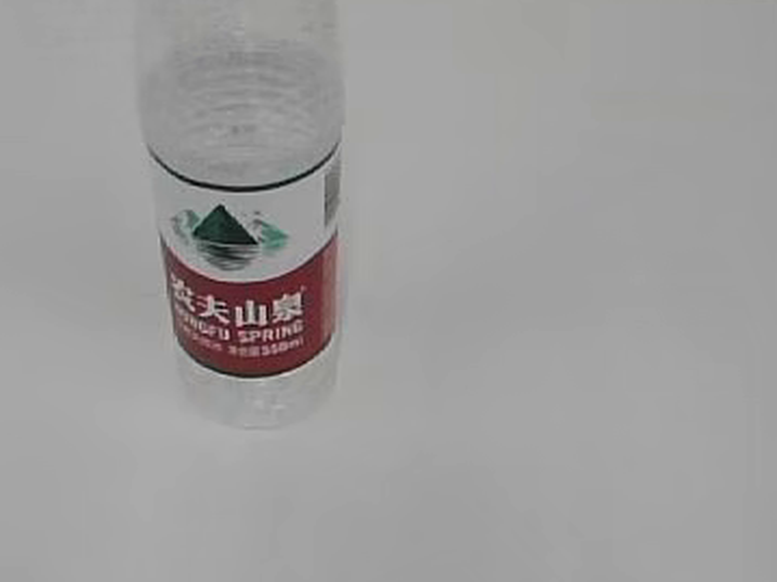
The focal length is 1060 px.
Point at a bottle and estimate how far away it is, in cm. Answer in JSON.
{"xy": [245, 182], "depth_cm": 31.9}
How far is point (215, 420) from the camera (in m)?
0.418
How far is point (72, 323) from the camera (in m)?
0.449
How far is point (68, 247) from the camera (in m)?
0.477
